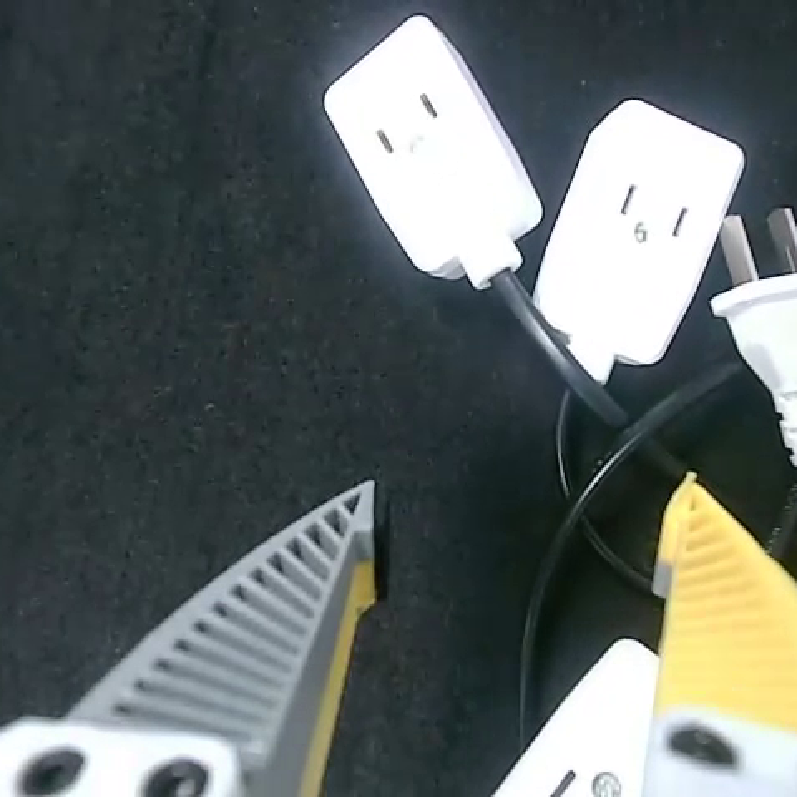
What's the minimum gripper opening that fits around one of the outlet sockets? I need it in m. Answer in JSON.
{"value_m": 0.03}
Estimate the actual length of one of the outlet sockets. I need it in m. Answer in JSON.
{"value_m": 0.05}
